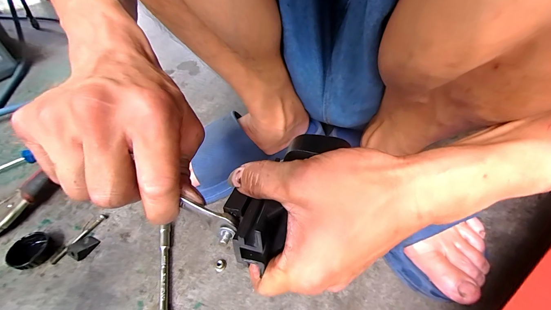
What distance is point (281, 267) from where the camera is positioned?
14.5 centimetres

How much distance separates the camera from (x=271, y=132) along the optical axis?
35.8 cm

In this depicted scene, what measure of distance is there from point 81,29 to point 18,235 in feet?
1.087

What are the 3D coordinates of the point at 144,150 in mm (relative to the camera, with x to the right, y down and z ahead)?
(-72, -2, 137)

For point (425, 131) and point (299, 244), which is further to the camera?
point (425, 131)

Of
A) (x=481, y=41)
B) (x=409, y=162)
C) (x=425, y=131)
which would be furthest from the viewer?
(x=425, y=131)

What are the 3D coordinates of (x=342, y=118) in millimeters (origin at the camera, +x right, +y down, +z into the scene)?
(88, -48, 327)

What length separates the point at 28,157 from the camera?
0.446 m

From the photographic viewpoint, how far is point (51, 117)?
0.129 meters

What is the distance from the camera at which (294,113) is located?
0.373 meters

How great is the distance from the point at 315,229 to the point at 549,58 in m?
0.130

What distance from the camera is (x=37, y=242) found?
33.8 cm

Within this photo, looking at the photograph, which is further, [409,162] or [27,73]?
[27,73]

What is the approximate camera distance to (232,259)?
31.4 cm

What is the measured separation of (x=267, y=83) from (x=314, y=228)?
206mm

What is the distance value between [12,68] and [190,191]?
2.861ft

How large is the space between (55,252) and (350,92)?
42.4 centimetres

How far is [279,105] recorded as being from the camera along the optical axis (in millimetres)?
341

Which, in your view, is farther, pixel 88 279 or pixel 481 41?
pixel 88 279

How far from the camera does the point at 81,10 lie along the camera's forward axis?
20.1cm

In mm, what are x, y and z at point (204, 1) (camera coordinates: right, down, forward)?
(-49, -105, 170)

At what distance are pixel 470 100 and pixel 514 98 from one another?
25 millimetres

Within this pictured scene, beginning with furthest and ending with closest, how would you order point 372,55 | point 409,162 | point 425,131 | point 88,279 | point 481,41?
point 88,279, point 425,131, point 372,55, point 409,162, point 481,41
